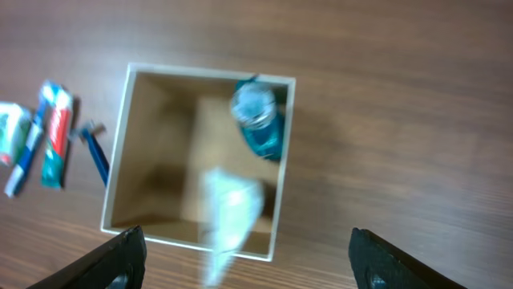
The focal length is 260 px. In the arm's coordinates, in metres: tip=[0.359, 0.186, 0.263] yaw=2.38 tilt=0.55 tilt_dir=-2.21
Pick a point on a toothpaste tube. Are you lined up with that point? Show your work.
Toothpaste tube: at (52, 172)
Spot straight below the gripper: (270, 191)
Error right in the image ≈ -0.327 m
Error up in the image ≈ 0.024 m
Image right, in the arm's axes = (cos(yaw), sin(yaw)) = (cos(2.38), sin(2.38)) = (-0.724, 0.690)
Image up, in the arm's axes = (-sin(yaw), cos(yaw)) = (-0.690, -0.724)
Move = error right × image right + error up × image up = -0.327 × (-0.724, 0.690) + 0.024 × (-0.690, -0.724) = (0.220, -0.243) m
Goal = tip + move = (0.359, 0.186) + (0.220, -0.243) = (0.579, -0.057) m
Length of the move = √(0.220² + (-0.243)²) = 0.328 m
Lined up (within 0.02 m)? 0.328 ≥ 0.02, so no
